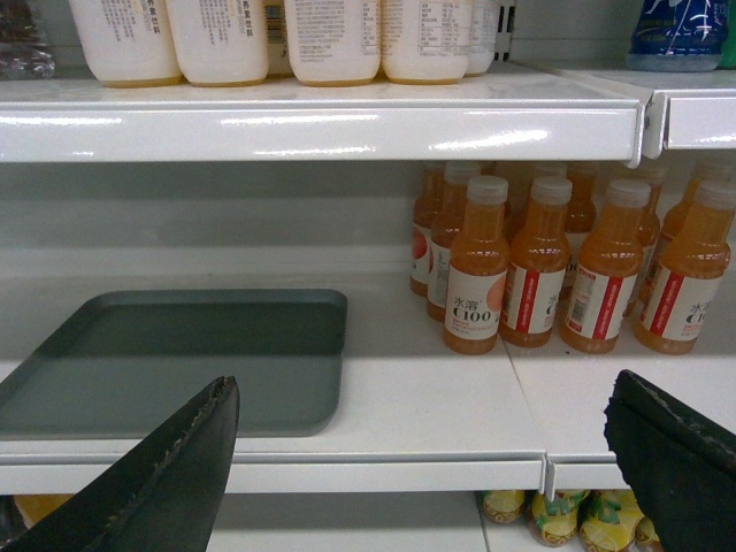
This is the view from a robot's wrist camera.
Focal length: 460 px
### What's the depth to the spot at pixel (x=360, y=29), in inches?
Looks like 11.6 inches.

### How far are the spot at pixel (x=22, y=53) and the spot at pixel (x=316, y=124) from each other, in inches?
Around 12.8 inches.

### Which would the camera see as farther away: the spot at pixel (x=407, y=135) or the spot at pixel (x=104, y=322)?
That's the spot at pixel (x=104, y=322).

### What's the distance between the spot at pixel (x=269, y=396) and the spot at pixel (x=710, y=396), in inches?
That's roughly 17.6 inches.

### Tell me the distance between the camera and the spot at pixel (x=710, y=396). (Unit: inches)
Looks like 18.3 inches.

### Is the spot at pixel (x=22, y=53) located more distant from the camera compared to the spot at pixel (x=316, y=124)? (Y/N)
Y

